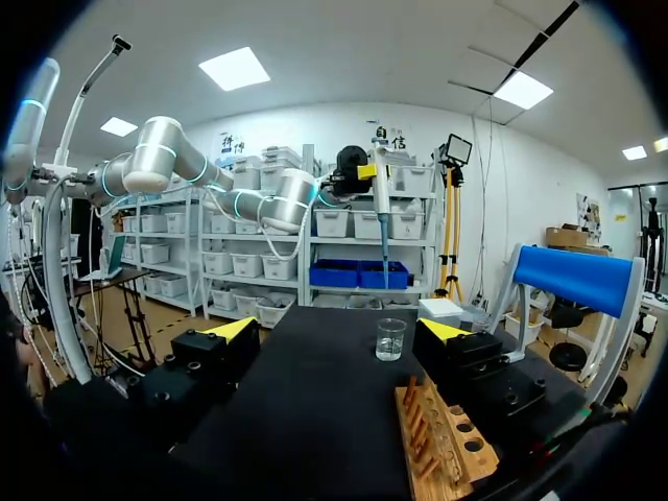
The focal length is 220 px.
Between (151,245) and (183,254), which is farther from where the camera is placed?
(183,254)

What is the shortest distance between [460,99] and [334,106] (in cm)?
156.5

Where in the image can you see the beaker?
(390, 339)

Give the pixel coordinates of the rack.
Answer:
[444,437]

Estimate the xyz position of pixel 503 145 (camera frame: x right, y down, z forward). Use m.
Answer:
(2.276, -1.360, 2.172)

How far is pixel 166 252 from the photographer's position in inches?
95.29

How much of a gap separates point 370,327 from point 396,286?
1.253m

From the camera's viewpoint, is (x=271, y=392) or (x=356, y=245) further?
(x=356, y=245)

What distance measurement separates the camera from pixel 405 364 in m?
0.409

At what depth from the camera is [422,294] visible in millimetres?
2246

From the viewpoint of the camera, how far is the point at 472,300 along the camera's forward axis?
231.3 centimetres

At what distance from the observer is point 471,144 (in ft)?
4.918

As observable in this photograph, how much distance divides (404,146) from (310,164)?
3.846 feet

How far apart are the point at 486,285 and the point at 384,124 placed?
7.736 ft

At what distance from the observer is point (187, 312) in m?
2.110

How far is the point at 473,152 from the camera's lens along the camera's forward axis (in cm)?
221.3

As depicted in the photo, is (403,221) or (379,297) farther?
(379,297)

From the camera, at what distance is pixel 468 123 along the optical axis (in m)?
2.190

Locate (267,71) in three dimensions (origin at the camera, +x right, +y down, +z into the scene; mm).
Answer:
(-720, -1754, 1639)
